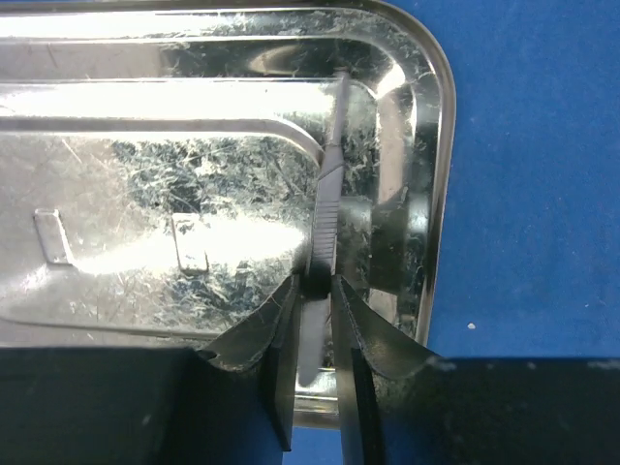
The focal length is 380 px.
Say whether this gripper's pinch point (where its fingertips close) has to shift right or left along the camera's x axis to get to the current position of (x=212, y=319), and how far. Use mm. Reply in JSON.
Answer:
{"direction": "left", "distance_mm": 43}

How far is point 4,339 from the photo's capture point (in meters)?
0.181

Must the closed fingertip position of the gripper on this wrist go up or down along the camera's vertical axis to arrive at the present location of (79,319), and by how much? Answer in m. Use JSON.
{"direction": "down", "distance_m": 0.019}

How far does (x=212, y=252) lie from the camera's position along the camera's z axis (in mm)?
150

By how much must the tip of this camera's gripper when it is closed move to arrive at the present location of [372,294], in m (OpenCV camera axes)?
(0.023, 0.004, 0.001)

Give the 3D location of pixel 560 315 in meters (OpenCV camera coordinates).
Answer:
(0.094, 0.030, 0.146)

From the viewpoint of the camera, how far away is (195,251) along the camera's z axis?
151 millimetres

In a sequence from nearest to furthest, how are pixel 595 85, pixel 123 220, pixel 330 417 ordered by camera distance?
pixel 595 85
pixel 123 220
pixel 330 417

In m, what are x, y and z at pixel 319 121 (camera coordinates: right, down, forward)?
(0.000, -0.039, 0.127)

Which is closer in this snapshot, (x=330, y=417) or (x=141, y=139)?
(x=141, y=139)

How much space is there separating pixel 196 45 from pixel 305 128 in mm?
43

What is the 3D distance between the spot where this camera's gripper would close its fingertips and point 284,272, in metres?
0.013

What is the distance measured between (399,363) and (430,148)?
0.100m

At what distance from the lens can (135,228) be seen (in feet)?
0.490

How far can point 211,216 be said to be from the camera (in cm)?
14.4

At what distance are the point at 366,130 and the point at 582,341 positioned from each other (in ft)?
0.392

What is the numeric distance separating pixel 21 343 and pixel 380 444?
199 millimetres

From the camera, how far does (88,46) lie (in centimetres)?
12.5

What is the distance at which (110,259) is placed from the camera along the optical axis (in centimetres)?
15.6

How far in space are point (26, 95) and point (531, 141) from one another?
6.86 inches

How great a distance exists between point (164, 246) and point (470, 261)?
0.119m

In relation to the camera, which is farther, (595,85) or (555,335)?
(555,335)

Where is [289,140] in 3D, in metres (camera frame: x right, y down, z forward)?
(-0.010, -0.033, 0.130)

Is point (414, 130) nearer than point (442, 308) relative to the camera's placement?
Yes

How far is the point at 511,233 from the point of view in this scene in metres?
0.136

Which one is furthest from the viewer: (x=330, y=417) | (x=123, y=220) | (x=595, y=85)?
(x=330, y=417)

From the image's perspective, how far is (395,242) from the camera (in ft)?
0.461
